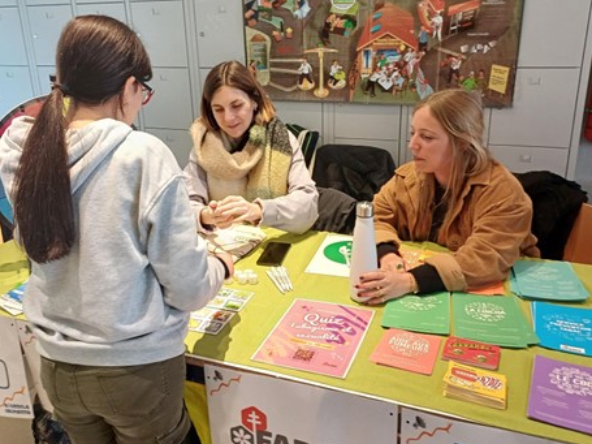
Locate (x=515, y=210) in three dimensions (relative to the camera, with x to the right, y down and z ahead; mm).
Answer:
(592, -32, 1481)

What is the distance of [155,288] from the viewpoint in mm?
1011

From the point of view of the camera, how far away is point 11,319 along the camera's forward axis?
1.35 metres

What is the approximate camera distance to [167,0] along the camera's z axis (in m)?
3.43

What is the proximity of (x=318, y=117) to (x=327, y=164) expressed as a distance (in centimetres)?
35

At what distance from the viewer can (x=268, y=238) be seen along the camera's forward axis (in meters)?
1.78

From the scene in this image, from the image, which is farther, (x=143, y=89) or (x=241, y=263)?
(x=241, y=263)

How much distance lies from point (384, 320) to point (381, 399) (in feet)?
0.86

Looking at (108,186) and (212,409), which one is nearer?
(108,186)

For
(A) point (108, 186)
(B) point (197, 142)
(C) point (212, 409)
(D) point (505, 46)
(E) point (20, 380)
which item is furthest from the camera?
(D) point (505, 46)

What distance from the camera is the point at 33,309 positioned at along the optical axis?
106 centimetres

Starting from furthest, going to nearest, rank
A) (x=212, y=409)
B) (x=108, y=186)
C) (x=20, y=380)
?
(x=20, y=380) > (x=212, y=409) > (x=108, y=186)

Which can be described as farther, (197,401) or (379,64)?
(379,64)

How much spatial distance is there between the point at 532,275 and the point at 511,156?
1774 mm

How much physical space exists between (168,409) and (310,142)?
2.44 metres

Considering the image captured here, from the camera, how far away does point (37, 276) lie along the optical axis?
103 centimetres

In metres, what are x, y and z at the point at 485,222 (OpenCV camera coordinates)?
(0.51, 0.00, 1.48)

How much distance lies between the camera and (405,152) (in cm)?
328

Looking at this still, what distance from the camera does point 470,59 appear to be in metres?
2.96

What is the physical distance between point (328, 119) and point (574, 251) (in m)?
1.88

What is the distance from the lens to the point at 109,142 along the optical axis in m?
0.91

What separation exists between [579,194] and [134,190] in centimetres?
162

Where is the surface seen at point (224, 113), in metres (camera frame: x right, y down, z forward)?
(-0.24, -0.37, 1.84)
